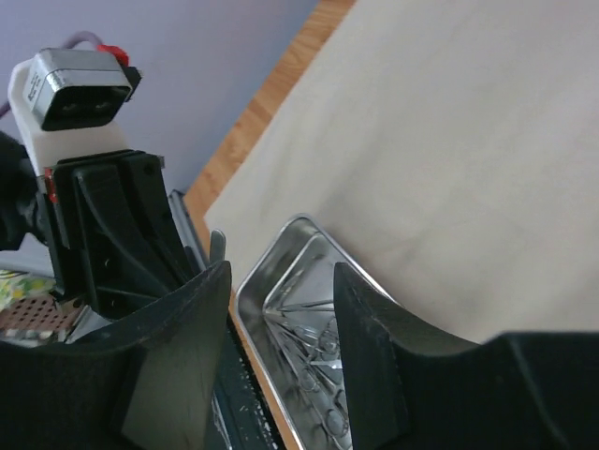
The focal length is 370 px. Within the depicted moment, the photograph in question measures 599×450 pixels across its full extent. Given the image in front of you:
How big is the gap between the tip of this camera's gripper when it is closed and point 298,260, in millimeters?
333

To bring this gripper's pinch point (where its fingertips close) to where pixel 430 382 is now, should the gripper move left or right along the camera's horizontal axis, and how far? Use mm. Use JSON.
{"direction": "right", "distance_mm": 24}

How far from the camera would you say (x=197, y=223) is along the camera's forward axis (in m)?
0.712

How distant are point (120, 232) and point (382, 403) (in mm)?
185

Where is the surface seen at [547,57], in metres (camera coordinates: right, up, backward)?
(0.243, 0.159, -0.348)

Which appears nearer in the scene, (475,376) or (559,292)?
(475,376)

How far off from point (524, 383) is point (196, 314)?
0.083 metres

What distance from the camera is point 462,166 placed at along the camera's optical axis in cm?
36.8

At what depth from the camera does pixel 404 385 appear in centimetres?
5.5

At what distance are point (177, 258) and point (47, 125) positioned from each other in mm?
102

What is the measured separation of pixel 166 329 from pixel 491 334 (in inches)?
11.59

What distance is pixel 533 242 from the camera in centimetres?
29.9

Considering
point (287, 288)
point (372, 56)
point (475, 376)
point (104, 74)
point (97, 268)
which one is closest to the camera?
point (475, 376)

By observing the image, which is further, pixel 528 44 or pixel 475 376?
pixel 528 44

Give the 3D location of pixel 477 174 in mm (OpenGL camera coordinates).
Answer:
(177, 47, -354)

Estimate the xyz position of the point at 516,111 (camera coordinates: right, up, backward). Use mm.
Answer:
(214, 108, -351)

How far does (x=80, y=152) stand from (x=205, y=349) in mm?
168

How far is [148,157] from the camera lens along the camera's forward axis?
0.229m

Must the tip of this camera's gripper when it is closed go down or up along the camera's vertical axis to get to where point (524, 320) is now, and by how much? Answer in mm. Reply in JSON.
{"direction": "down", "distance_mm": 57}

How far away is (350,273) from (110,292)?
169mm

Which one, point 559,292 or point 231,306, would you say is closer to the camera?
point 559,292

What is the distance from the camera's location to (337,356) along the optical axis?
0.385 m

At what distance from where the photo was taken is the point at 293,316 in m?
0.451

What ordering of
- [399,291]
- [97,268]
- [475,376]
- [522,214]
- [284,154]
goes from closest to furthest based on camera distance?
[475,376], [97,268], [522,214], [399,291], [284,154]

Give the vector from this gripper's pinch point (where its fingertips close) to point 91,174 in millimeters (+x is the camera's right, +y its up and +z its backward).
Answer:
(-108, 46, -52)

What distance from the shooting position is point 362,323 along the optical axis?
88 millimetres

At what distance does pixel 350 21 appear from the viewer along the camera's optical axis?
1.979 feet
